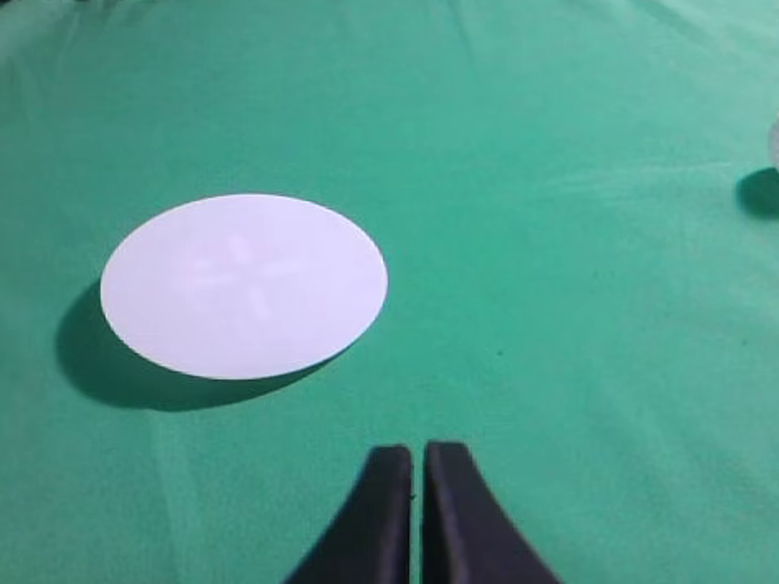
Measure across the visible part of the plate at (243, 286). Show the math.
True size ~ 11.8 cm
Edges: (101, 286), (387, 286)
Size in pixels = 387 - 101 = 286 px
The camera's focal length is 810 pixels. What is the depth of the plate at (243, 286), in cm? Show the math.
Depth = focal length * true size / size in pixels = 810 * 11.8 / 286 = 33.4 cm
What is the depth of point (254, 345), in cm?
31.7
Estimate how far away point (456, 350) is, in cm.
31.5
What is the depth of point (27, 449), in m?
0.29
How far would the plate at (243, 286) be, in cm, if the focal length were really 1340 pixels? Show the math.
Depth = focal length * true size / size in pixels = 1340 * 11.8 / 286 = 55.3 cm
